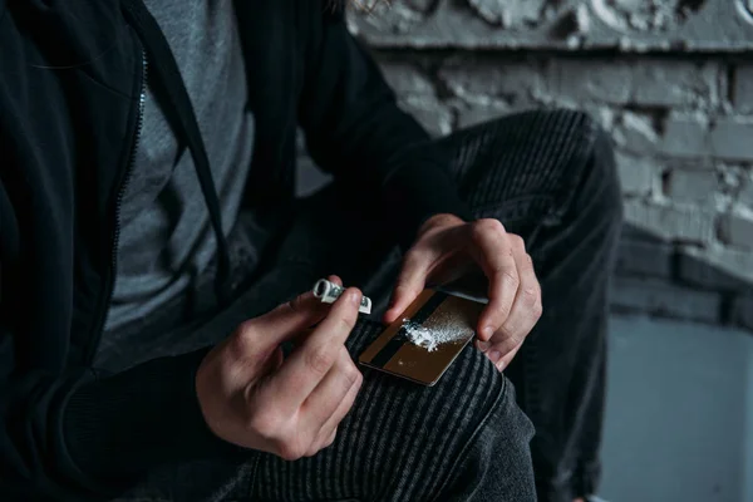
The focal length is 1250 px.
Of the point at column 389, row 380 and the point at column 572, row 299, the camera is farther from the point at column 572, row 299.
The camera sees the gold credit card at a depth of eighty centimetres.
In camera coordinates, the point at column 77, row 18 has a depth of eighty-four centimetres.
From where the picture was taken, the point at column 230, row 398 is about seventy-five centimetres away.
A straight line from the gold credit card at column 429, row 348 to the point at column 572, row 299 would be twenty-three centimetres long.
Going straight from the point at column 230, row 398 to the point at column 389, row 380 covers eleven centimetres.
